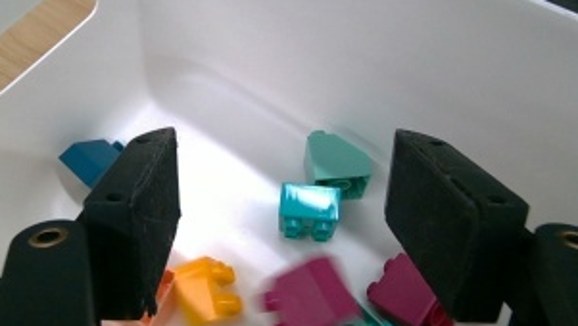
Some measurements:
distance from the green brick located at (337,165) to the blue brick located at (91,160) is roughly 14.3 cm
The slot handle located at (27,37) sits 33.1 cm from the camera.
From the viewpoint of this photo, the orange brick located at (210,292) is 20.7 cm away.
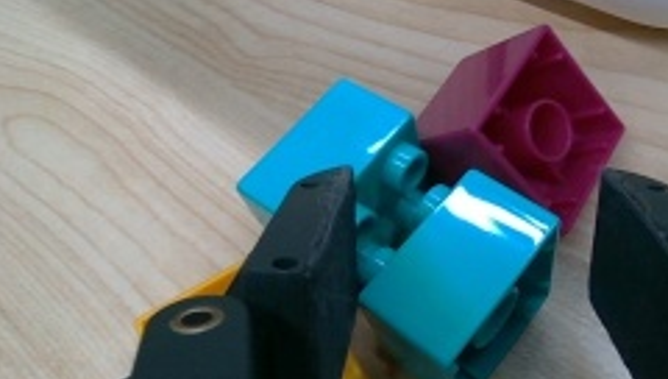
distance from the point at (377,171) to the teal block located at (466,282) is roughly 3.5 cm
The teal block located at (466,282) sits 8.3 cm from the camera.
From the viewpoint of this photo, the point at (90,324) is 14.6 cm away.
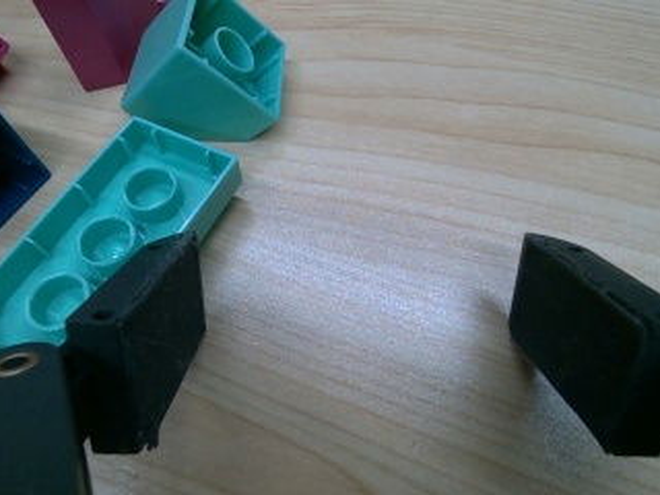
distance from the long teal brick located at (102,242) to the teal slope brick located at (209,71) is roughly 4.8 cm
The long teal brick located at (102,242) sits 10.3 cm from the camera.
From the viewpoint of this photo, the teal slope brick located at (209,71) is 10.7 cm away.
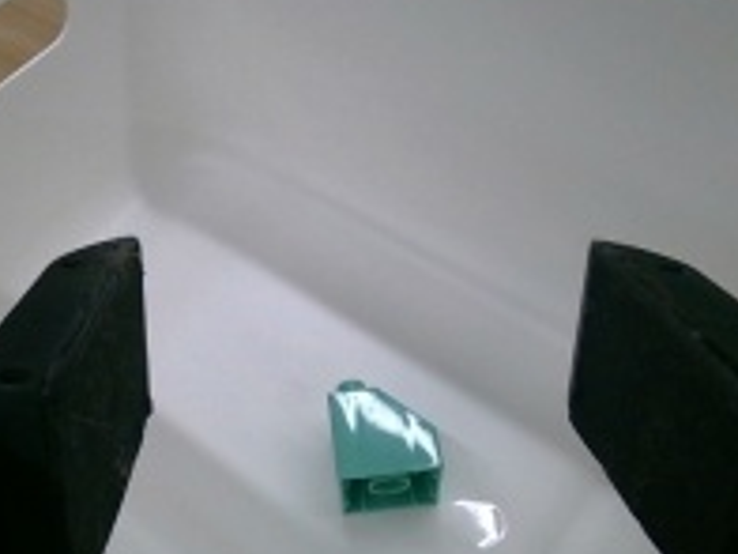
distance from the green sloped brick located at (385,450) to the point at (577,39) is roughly 12.8 cm
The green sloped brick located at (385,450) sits 24.8 cm from the camera.
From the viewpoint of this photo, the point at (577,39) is 22.3 cm away.
